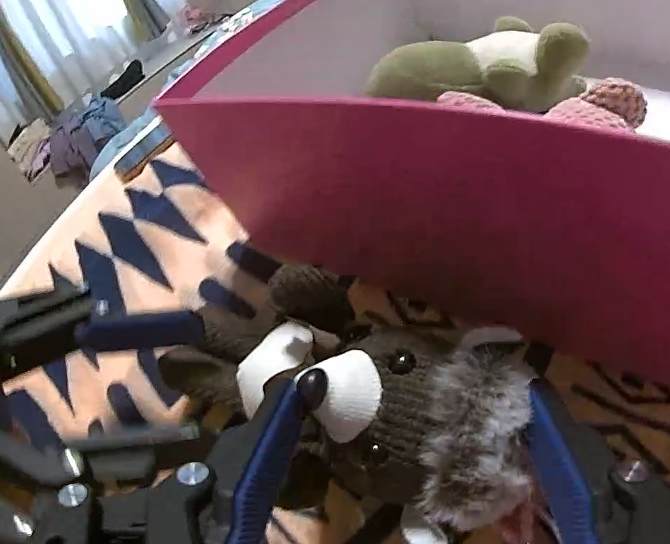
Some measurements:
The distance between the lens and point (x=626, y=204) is 8 cm.
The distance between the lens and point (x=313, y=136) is 13 cm.
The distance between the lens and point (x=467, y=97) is 18 cm.
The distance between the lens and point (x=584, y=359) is 14 cm.
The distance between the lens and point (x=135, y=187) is 39 cm.
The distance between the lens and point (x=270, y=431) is 9 cm.
